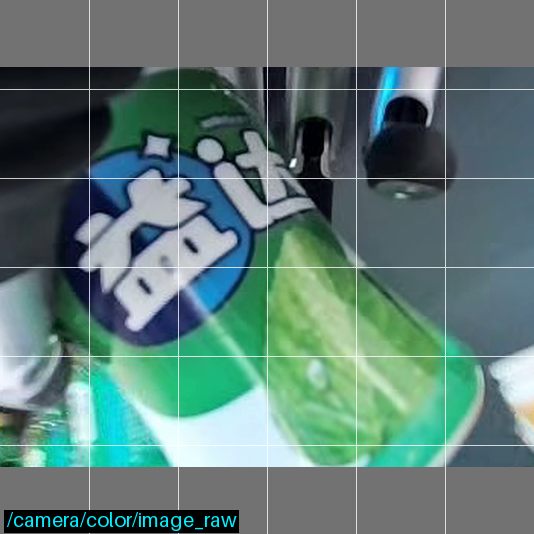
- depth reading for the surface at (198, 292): 7.8 cm
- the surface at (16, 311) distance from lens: 7.5 cm
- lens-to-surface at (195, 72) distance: 8.9 cm
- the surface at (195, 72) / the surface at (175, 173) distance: 2.2 cm
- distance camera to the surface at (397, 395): 7.3 cm
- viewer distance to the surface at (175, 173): 8.1 cm
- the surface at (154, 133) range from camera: 8.2 cm
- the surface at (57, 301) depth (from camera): 8.5 cm
